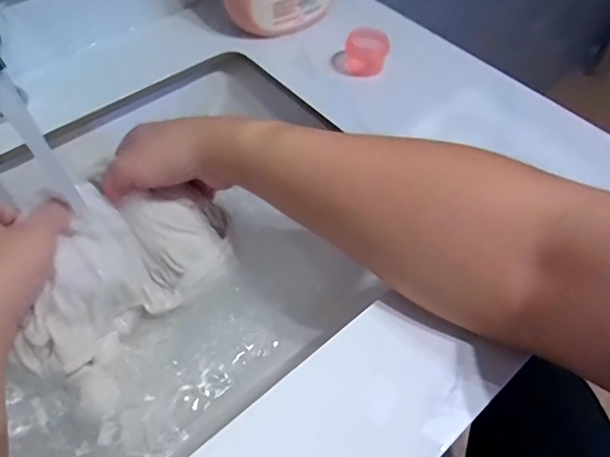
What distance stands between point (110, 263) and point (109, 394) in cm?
10.6

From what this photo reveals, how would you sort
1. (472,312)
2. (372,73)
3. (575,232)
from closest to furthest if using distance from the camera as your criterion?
(575,232) → (472,312) → (372,73)

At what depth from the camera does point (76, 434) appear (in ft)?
1.18

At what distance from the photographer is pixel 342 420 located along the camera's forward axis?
27.7 cm

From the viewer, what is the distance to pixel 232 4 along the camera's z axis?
18.60 inches

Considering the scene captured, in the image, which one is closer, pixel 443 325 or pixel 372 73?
pixel 443 325

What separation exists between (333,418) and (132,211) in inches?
9.11

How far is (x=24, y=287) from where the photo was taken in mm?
309

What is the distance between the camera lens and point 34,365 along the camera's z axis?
0.36 m

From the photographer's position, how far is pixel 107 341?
38.7 cm

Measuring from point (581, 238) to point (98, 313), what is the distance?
0.34m

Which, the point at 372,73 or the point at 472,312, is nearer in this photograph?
the point at 472,312

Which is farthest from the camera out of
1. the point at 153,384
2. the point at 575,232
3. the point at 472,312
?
the point at 153,384

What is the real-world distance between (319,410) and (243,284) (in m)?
0.16

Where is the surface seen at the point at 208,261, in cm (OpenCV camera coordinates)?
(-8.4, 2.9, 40.7)

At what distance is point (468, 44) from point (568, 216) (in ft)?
7.93

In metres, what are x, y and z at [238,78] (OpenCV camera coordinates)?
(-0.071, -0.159, 0.496)

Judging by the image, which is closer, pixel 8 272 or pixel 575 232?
pixel 575 232

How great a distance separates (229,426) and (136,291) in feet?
0.54

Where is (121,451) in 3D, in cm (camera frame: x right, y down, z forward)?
(-13.7, 16.6, 35.0)

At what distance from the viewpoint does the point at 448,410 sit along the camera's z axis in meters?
0.28

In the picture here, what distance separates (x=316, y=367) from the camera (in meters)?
0.29

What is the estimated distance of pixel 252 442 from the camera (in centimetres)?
26.8
